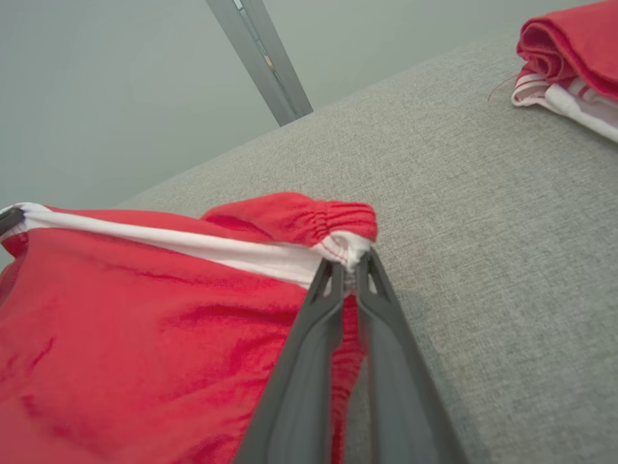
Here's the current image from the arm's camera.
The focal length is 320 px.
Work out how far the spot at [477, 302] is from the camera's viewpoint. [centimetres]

11.3 centimetres

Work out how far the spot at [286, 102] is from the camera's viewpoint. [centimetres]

60.5 centimetres

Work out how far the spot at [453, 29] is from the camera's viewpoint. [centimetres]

52.7 centimetres

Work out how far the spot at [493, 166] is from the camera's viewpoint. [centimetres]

15.2 centimetres

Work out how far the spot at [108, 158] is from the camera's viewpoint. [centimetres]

65.4 centimetres

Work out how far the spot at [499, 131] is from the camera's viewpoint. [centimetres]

16.8 centimetres

